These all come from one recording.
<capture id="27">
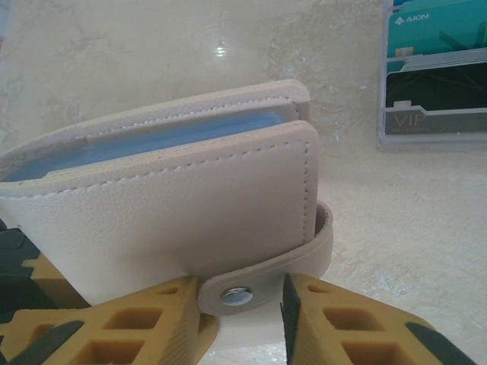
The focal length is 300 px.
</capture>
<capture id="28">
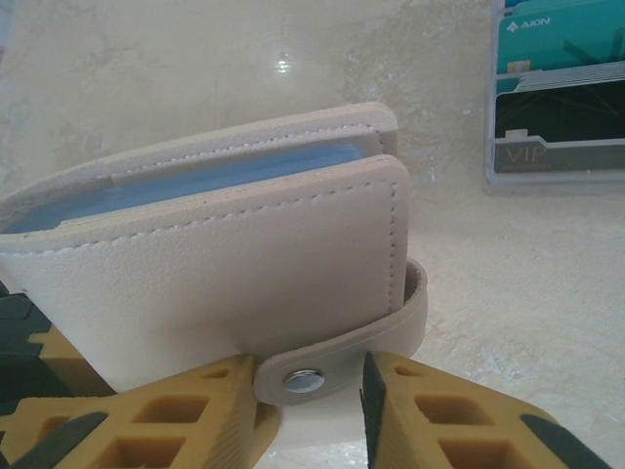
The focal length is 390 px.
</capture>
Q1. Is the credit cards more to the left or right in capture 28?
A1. Right

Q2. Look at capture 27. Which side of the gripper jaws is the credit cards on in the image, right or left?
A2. Right

